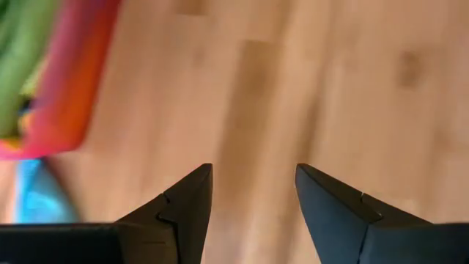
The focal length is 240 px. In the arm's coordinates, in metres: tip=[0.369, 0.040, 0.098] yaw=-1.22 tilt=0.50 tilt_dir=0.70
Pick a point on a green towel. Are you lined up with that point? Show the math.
Green towel: at (28, 32)
Going straight down, the gripper lands at: (270, 169)
Error right in the picture ≈ -0.191 m
Error up in the picture ≈ 0.112 m
Picture right, in the arm's axes = (cos(yaw), sin(yaw)) = (cos(-1.22), sin(-1.22)) = (0.344, -0.939)
Picture up, in the arm's axes = (-sin(yaw), cos(yaw)) = (0.939, 0.344)
Move = error right × picture right + error up × picture up = -0.191 × (0.344, -0.939) + 0.112 × (0.939, 0.344) = (0.039, 0.218) m
New position = tip + move = (0.369, 0.040) + (0.039, 0.218) = (0.408, 0.258) m
Distance to move = √(0.039² + 0.218²) = 0.221 m
Lined up (within 0.02 m)? 0.221 ≥ 0.02, so no
